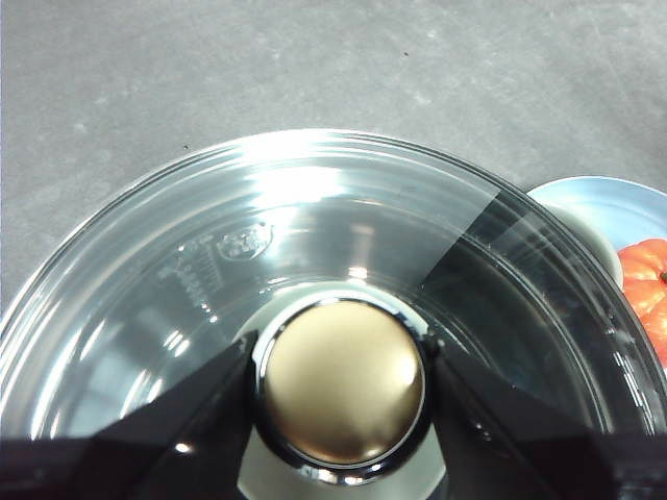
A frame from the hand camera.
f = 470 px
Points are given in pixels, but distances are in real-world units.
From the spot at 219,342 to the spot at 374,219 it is eight centimetres.
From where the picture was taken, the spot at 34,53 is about forty-three centimetres away.
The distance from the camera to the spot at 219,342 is twenty centimetres.
